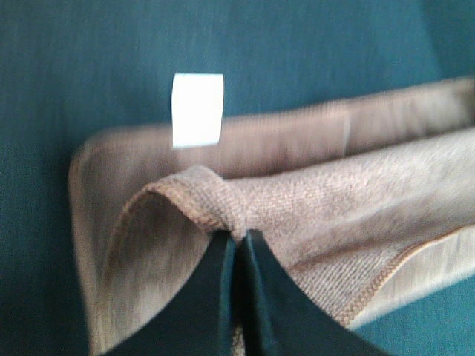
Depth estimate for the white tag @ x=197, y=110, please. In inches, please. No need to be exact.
8 inches
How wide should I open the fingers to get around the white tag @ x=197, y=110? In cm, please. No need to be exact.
3 centimetres
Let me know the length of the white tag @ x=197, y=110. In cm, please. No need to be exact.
4 centimetres
